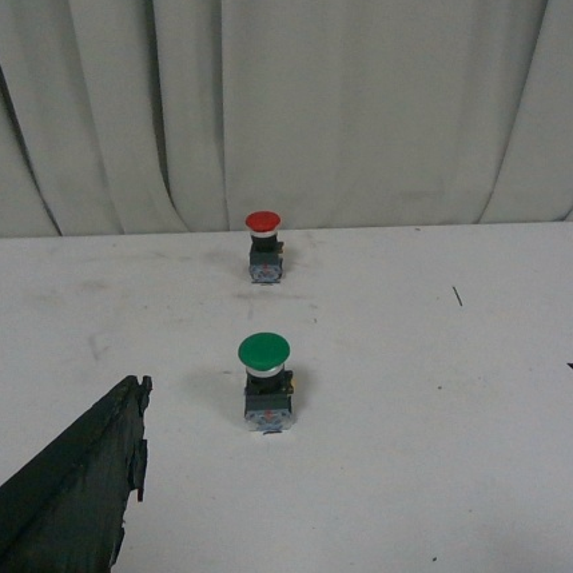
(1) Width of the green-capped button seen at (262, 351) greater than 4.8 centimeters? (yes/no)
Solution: no
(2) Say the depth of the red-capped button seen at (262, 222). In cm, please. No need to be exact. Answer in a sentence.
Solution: The range from the camera to the red-capped button seen at (262, 222) is 57 centimeters.
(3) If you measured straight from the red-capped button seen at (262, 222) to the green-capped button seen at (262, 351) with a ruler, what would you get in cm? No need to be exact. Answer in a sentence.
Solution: The real-world distance between the red-capped button seen at (262, 222) and the green-capped button seen at (262, 351) is approximately 21 centimeters.
